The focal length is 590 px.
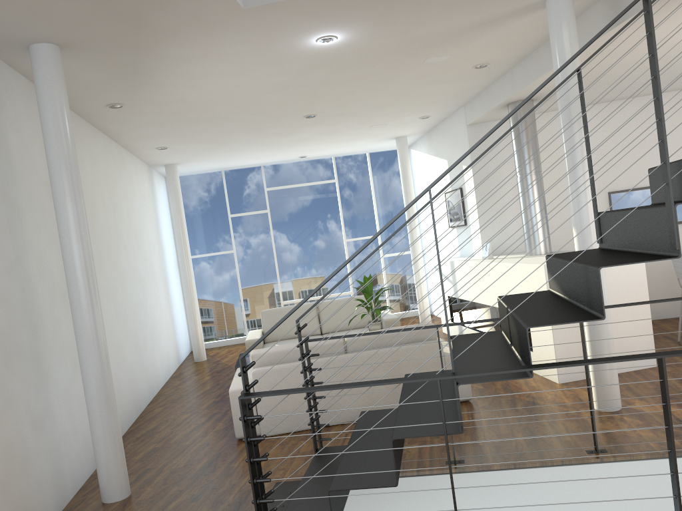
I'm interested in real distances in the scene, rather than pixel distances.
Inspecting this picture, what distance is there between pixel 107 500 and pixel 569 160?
3.16 m

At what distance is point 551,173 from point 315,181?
3457mm

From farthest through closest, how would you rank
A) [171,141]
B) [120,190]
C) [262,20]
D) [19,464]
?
[171,141] > [120,190] > [262,20] > [19,464]

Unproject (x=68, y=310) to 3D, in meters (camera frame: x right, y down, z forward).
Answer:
(-1.67, 0.24, 3.61)

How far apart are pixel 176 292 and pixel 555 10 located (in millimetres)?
5676

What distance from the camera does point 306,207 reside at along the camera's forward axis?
8321 mm

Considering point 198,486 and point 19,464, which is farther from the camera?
point 198,486

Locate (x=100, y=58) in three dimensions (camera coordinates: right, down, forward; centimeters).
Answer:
(-135, -120, 332)

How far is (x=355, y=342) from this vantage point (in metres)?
3.96

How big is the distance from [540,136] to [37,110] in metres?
4.52

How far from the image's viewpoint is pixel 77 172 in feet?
10.1

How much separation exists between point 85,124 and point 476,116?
11.5 feet

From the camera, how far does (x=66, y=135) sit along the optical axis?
10.0 ft

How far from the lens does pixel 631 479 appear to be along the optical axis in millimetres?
2795

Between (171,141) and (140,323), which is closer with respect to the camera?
(140,323)

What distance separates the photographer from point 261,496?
6.95ft

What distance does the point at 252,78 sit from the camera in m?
4.09

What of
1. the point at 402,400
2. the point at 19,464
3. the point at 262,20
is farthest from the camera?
the point at 262,20

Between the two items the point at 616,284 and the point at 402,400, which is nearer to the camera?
the point at 402,400

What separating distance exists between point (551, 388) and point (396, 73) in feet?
8.40

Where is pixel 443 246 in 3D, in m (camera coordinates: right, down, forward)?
(1.28, -0.31, 7.42)

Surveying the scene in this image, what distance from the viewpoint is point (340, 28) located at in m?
3.37

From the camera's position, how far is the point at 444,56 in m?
4.20
